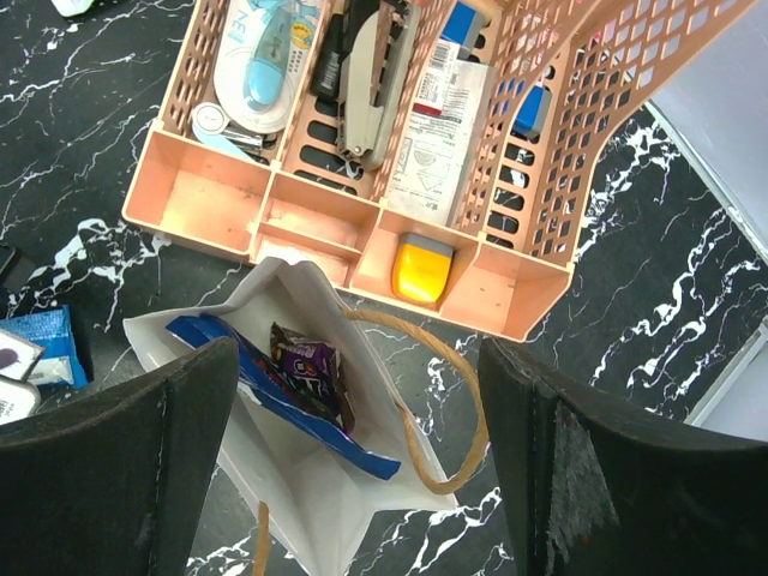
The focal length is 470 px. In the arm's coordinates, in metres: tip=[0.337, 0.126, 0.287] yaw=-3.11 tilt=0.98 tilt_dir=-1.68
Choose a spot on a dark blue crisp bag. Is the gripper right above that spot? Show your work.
Dark blue crisp bag: pixel (259, 384)
Going straight down, the gripper lands at: (303, 338)
Gap right in the picture ≈ -0.032 m
Gap up in the picture ≈ -0.022 m
Picture right, in the arm's axes = (cos(yaw), sin(yaw)) = (cos(-3.11), sin(-3.11)) = (-1.000, -0.032)
Picture up, in the arm's axes = (-sin(yaw), cos(yaw)) = (0.032, -1.000)
Move = gap right × picture right + gap up × picture up = -0.032 × (-1.000, -0.032) + (-0.022) × (0.032, -1.000) = (0.031, 0.023) m
Goal = tip + move = (0.337, 0.126) + (0.031, 0.023) = (0.368, 0.149) m
Distance to move = √(0.031² + 0.023²) = 0.039 m
Lined up (within 0.02 m)? 0.039 ≥ 0.02, so no
